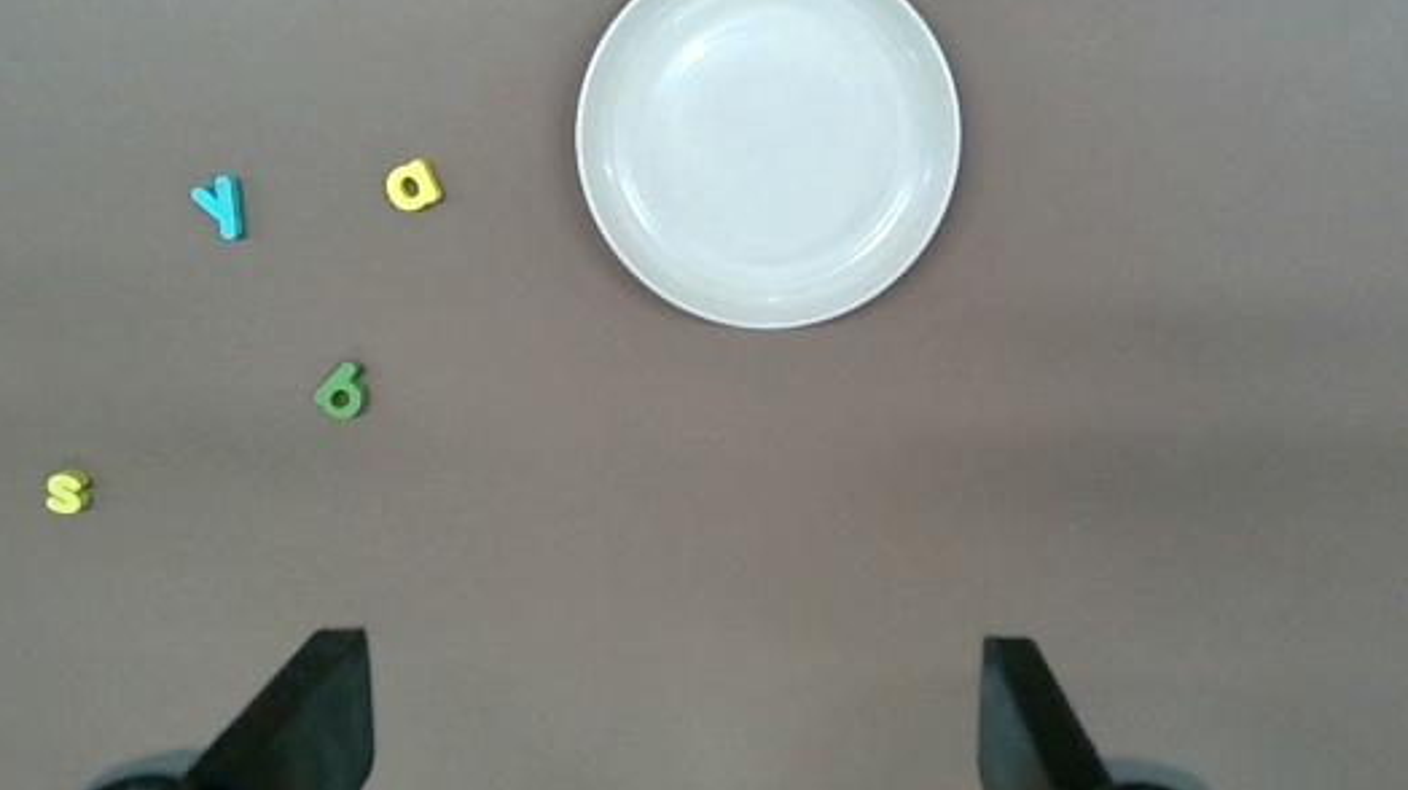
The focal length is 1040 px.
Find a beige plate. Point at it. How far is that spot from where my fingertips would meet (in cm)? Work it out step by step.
Where the fingertips would meet: pixel (685, 659), depth ≈ 16.4 cm
Beige plate: pixel (772, 133), depth ≈ 55.7 cm
Ahead = object depth - fingertip depth = 55.7 - 16.4 = 39.3 cm
Right of the fingertips ≈ 2.1 cm
Down from the fingertips ≈ -13.9 cm
Straight-line distance = sqrt(ahead^2 + right^2 + down^2) = sqrt(39.3^2 + 2.1^2 + (-13.9)^2) = 41.7 cm
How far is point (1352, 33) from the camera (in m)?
0.545
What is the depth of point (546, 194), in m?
0.570
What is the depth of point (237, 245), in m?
0.579
